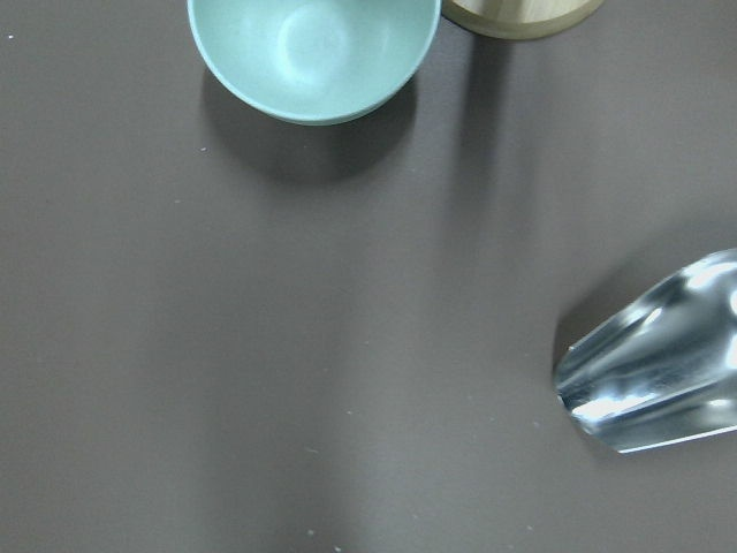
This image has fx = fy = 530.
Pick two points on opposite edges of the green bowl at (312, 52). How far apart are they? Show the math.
Physical size ~ 11.9 cm
Edge pixels: (205, 62), (422, 62)
Size in the image = 422 - 205 = 217 px
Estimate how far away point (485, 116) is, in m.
0.338
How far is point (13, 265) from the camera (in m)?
0.336
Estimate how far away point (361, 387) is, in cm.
33.3
